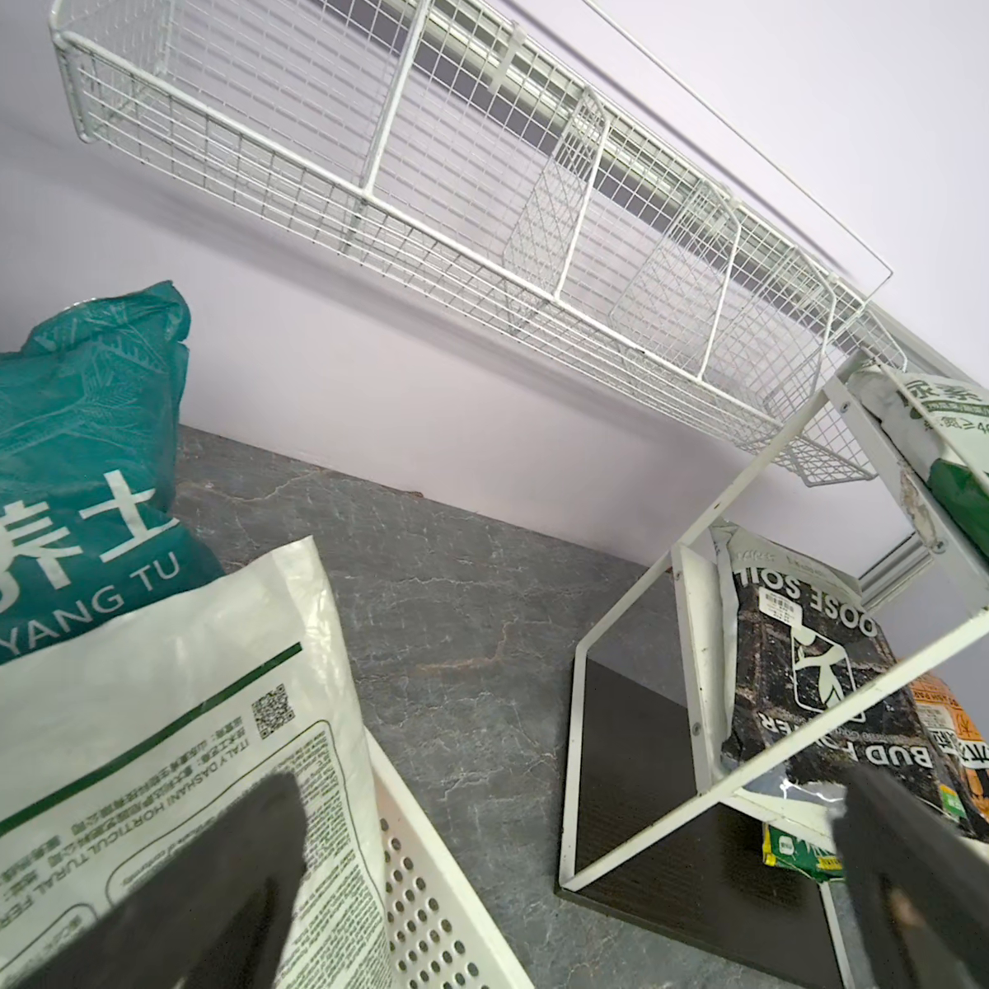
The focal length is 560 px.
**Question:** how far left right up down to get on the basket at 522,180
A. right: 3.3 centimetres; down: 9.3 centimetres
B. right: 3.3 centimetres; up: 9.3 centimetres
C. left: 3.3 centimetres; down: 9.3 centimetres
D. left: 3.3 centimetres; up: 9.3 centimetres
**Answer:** D.

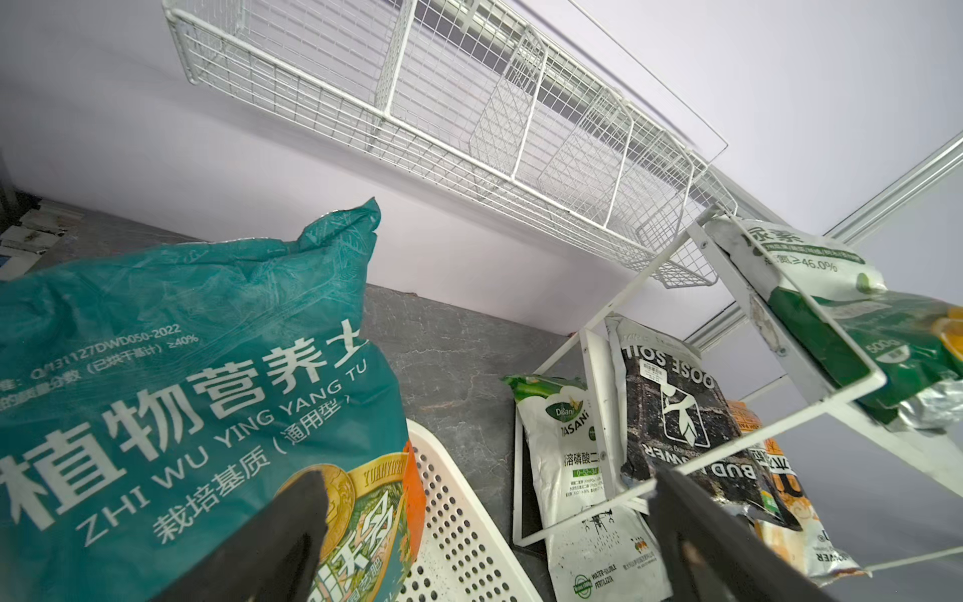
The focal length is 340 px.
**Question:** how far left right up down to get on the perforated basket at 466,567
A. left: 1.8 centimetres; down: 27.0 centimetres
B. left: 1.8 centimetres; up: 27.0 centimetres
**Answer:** A.

